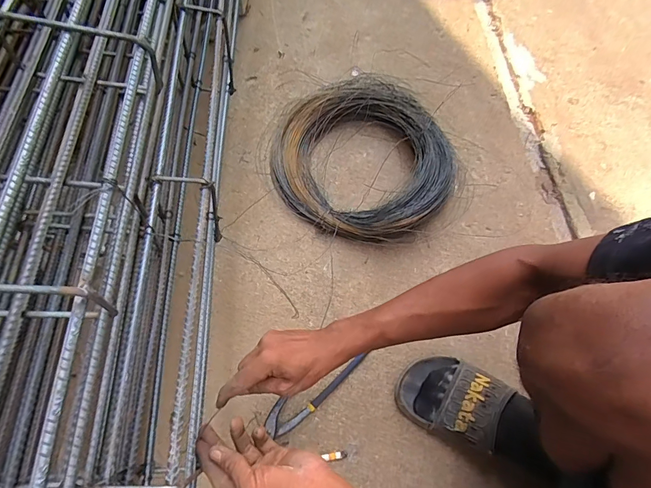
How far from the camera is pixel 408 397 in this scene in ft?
1.780

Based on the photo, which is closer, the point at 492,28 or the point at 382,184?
the point at 382,184

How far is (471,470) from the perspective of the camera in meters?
0.515

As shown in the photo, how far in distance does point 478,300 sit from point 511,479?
0.303 meters

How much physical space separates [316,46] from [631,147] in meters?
0.717

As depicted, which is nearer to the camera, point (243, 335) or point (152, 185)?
point (152, 185)

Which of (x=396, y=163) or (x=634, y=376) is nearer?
(x=634, y=376)

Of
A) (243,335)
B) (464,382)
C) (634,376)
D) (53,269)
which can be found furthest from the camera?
(243,335)

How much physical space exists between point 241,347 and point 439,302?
0.321 m

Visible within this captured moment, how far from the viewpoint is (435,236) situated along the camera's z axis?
65.7cm

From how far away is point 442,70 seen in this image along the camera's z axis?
2.731ft

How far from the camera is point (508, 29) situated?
0.915m

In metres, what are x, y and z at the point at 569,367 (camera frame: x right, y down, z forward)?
(0.126, 0.063, 0.191)

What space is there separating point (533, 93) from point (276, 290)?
71.3 centimetres

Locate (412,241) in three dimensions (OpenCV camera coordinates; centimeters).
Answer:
(15.2, -0.5, 64.8)

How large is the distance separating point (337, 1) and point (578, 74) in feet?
2.006

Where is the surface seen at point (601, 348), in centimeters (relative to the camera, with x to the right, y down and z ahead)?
(13.5, 5.1, 18.1)

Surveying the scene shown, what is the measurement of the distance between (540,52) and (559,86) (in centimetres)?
11.9

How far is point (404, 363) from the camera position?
0.574 meters

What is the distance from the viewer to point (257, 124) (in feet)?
2.542

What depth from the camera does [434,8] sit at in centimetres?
95.8

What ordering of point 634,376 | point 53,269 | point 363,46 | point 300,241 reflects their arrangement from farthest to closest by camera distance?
point 363,46 → point 300,241 → point 53,269 → point 634,376

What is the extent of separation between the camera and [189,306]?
0.346m
